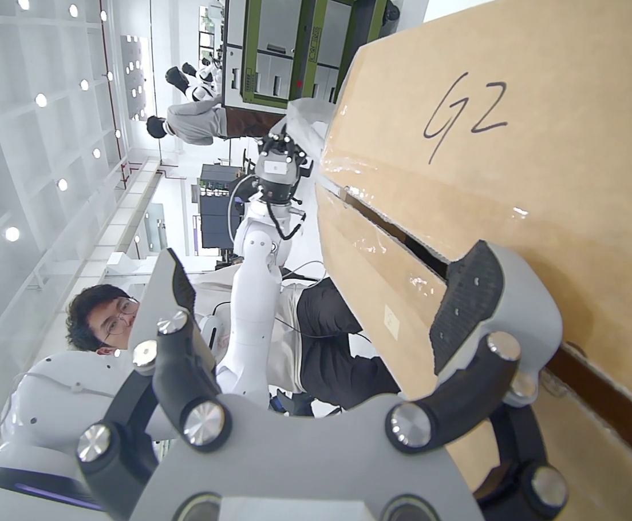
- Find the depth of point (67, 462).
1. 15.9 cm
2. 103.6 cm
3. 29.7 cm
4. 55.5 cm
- 3
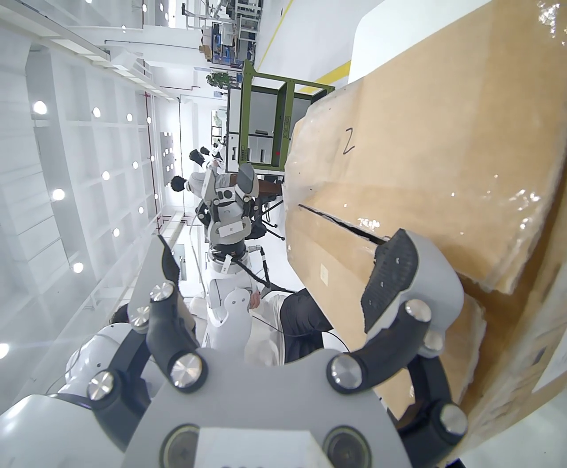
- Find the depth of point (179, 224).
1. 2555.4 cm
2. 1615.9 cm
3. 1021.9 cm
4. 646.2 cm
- 4
